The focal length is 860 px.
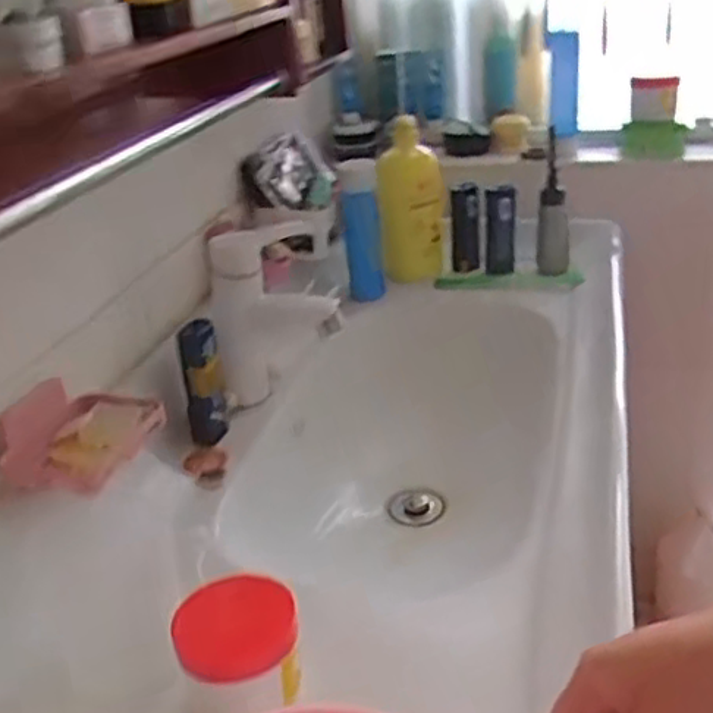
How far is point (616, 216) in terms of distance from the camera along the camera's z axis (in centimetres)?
120.1

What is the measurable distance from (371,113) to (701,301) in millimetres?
581

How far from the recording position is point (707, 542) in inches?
54.81

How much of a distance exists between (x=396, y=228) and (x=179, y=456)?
0.451 m

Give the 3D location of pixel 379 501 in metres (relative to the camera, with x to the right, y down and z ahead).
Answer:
(0.025, 0.160, 0.954)

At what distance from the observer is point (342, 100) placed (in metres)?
1.273

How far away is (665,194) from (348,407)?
0.581 m

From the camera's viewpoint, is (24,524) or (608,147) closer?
(24,524)

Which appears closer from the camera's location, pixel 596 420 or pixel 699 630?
pixel 699 630

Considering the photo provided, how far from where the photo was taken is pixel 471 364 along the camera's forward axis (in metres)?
1.083

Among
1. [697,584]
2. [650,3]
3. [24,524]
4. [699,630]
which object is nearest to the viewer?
[699,630]

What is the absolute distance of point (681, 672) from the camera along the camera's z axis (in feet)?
1.223

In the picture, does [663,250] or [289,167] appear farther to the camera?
[663,250]

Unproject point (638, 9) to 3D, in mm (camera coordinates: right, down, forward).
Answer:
(402, -494, 1209)

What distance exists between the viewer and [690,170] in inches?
48.41

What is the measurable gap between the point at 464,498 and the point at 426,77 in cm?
68.6

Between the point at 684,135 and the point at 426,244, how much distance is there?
16.52 inches

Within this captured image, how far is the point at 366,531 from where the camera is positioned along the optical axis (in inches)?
34.63

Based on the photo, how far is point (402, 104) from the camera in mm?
1325

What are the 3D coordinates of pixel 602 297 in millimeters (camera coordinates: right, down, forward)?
(322, -78, 1119)

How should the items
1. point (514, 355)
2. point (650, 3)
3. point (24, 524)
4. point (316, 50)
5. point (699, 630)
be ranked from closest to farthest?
1. point (699, 630)
2. point (24, 524)
3. point (316, 50)
4. point (514, 355)
5. point (650, 3)

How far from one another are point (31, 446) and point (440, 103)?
90.5 cm

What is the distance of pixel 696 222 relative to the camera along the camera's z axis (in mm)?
1259
